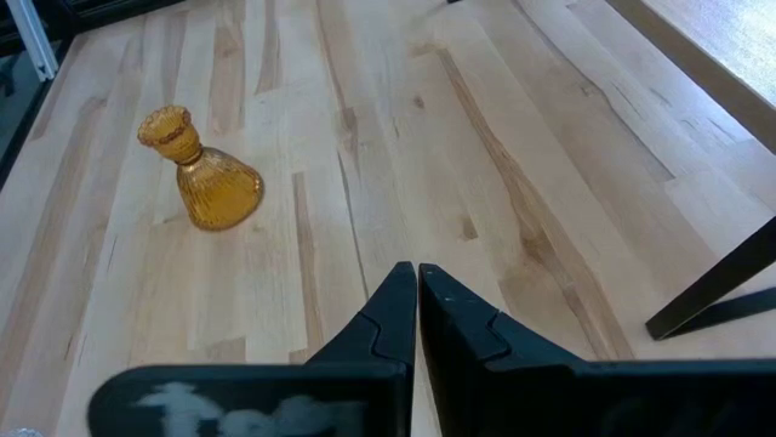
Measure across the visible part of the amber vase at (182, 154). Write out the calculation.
Physical span ≈ 10.0 cm
Opposite edges: (146, 118), (245, 217)
Span in pixels = √((245 − 146)² + (217 − 118)²) = 140 px
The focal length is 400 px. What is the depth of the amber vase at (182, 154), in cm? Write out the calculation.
Distance = focal length × physical span / span in pixels = 400 × 10.0 / 140 = 28.6 cm
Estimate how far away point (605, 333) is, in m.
0.23
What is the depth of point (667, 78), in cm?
32.7
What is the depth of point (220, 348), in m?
0.27
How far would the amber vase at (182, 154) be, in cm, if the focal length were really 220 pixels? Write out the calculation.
Distance = focal length × physical span / span in pixels = 220 × 10.0 / 140 = 15.7 cm
